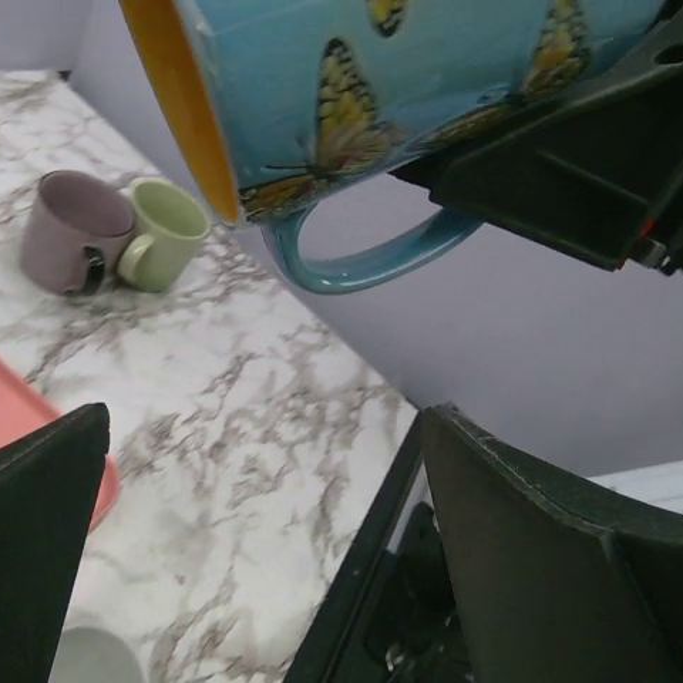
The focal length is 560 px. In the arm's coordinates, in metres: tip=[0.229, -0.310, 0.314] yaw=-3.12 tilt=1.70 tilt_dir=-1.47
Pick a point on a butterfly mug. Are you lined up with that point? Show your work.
Butterfly mug: pixel (293, 100)
Spot straight below the gripper: below the picture
Error right in the picture ≈ -0.034 m
Error up in the picture ≈ 0.012 m
Picture right, in the arm's axes = (cos(yaw), sin(yaw)) = (cos(-3.12), sin(-3.12)) = (-1.000, -0.022)
Picture up, in the arm's axes = (-sin(yaw), cos(yaw)) = (0.022, -1.000)
Move = error right × picture right + error up × picture up = -0.034 × (-1.000, -0.022) + 0.012 × (0.022, -1.000) = (0.034, -0.011) m
Target = tip + move = (0.229, -0.310) + (0.034, -0.011) = (0.263, -0.321) m
Distance to move = √(0.034² + (-0.011)²) = 0.036 m
Lined up (within 0.02 m)? 0.036 ≥ 0.02, so no
